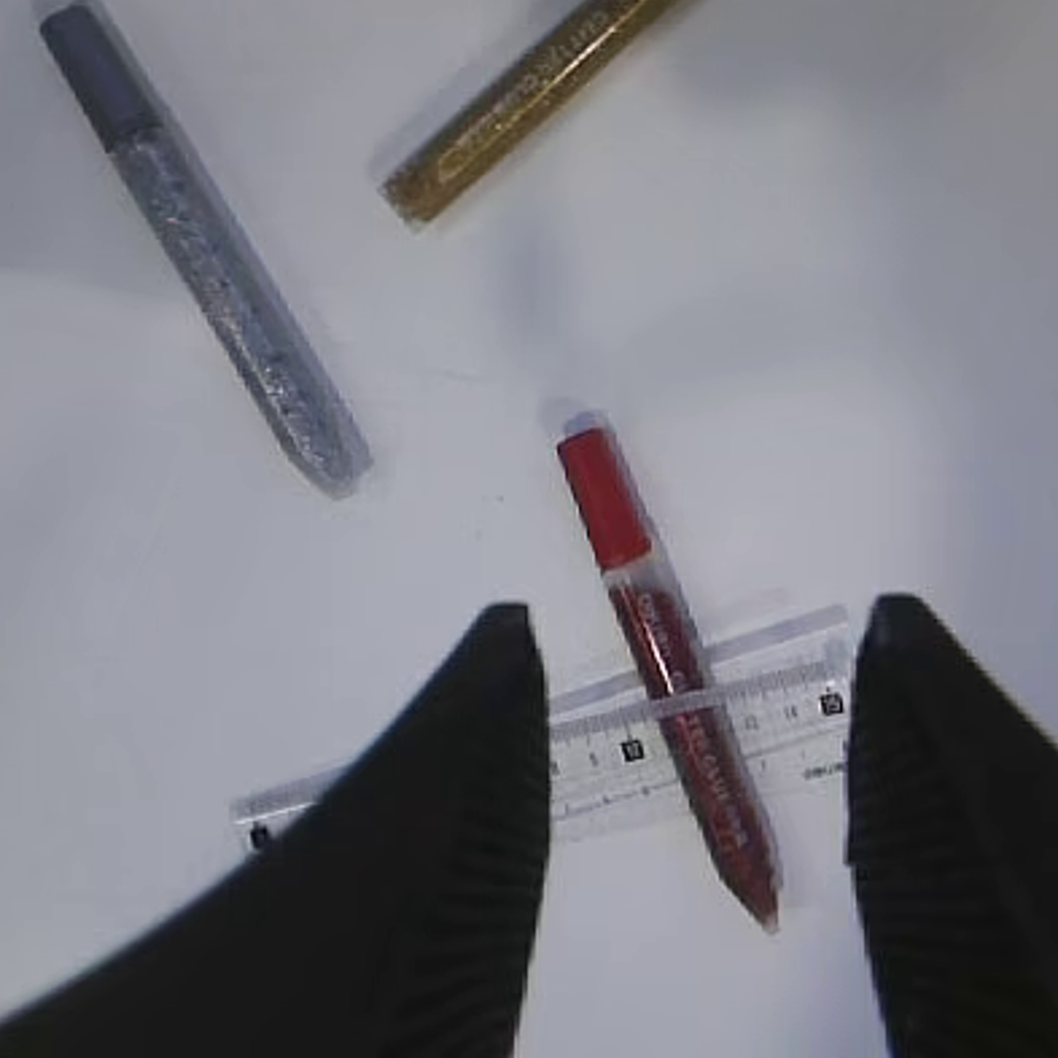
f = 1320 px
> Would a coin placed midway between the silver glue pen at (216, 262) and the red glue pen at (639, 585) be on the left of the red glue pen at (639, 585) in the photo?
yes
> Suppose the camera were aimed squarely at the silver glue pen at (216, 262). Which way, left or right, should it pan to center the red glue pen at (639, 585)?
right
